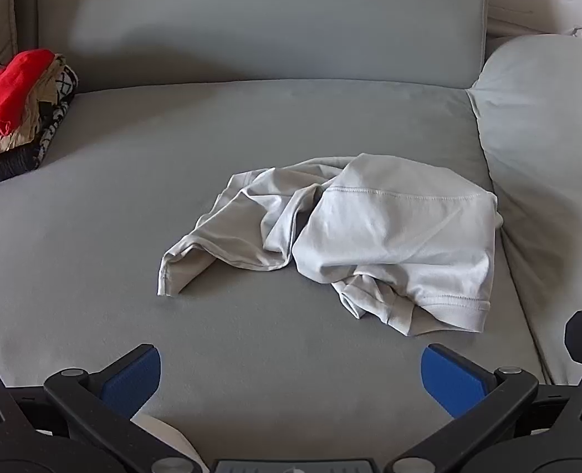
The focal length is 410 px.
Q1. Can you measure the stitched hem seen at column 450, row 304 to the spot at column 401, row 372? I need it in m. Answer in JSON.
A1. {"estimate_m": 0.071}

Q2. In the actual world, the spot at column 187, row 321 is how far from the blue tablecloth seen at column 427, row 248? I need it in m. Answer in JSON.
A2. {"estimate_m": null}

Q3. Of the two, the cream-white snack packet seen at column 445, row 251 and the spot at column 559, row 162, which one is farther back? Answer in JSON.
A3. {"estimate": null}

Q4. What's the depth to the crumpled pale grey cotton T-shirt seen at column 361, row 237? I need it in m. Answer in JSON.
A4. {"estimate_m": 0.346}

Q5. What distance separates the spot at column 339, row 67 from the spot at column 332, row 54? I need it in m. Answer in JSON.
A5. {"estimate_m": 0.025}

